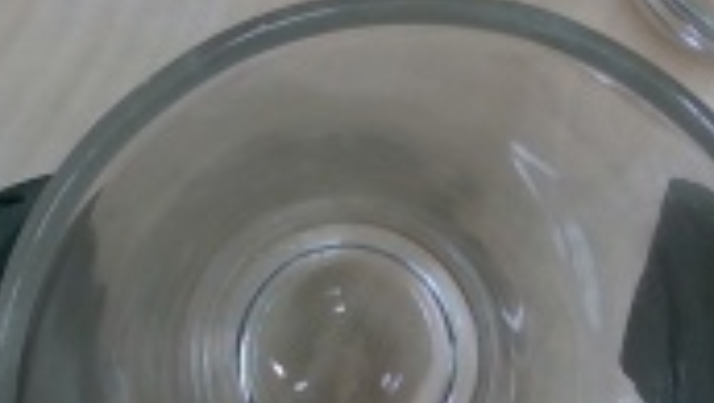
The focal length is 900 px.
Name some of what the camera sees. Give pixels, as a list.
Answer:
- clear glass (408,380)

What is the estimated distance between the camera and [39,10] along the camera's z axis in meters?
0.20

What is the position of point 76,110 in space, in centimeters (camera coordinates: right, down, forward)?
(-6.4, -2.1, 20.0)

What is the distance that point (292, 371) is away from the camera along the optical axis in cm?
17.2

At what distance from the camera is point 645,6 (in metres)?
0.21

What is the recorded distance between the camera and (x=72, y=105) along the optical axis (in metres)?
0.20

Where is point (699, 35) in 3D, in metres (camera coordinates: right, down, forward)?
(0.077, -0.037, 0.209)

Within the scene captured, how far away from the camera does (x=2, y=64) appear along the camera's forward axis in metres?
0.20

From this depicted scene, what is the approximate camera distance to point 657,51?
211 mm

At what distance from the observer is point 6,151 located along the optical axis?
198mm

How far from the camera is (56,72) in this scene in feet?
0.66
